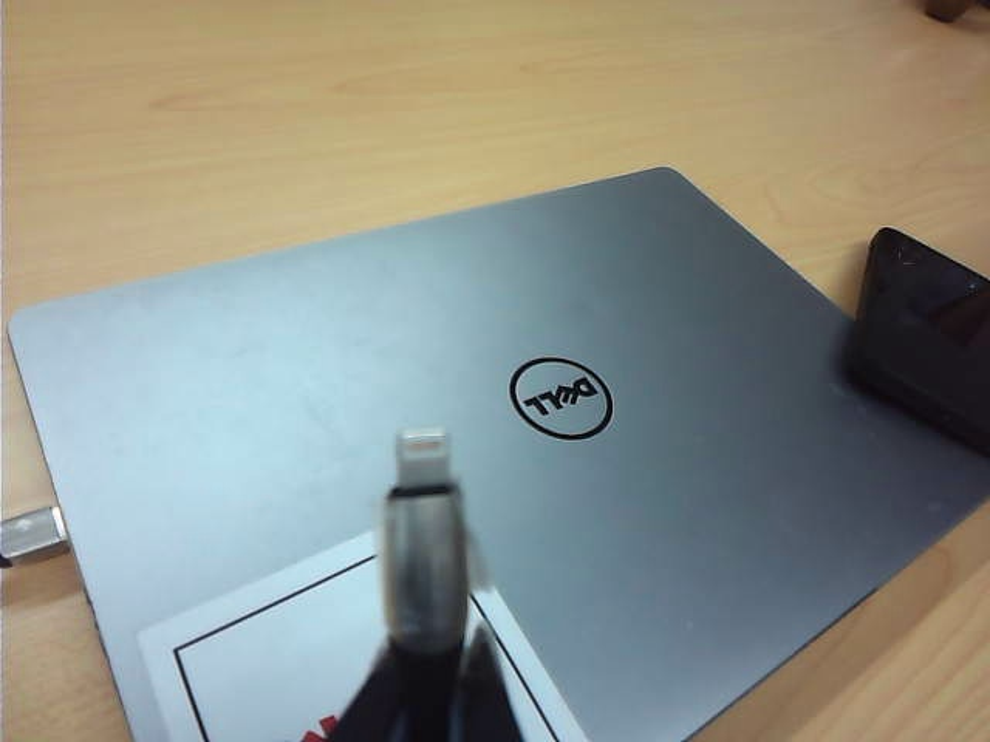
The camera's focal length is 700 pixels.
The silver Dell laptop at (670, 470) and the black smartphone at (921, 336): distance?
Approximately 18.6 cm
